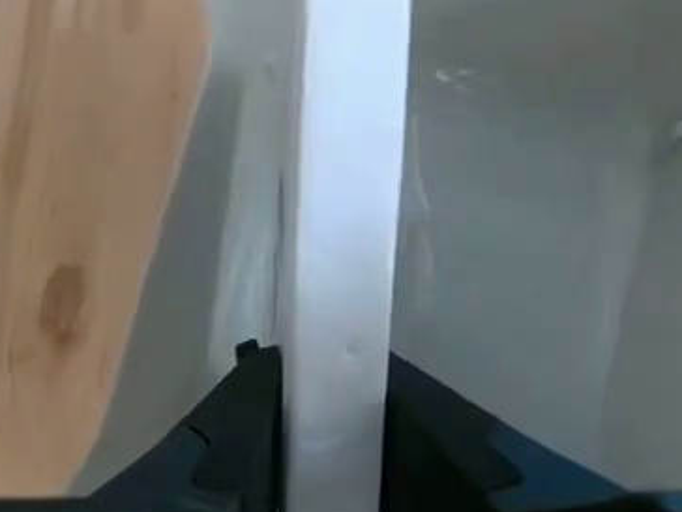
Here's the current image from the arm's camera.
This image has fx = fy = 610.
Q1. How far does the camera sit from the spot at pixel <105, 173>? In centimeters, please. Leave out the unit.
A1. 22.1

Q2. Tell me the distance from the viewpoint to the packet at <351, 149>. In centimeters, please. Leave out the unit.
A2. 7.8

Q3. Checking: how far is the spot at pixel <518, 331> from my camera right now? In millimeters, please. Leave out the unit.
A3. 196

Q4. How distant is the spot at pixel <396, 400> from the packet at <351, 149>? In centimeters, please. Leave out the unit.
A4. 3.4

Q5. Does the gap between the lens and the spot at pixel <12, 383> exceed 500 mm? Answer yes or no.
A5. No

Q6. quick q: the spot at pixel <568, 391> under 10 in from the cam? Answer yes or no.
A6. Yes

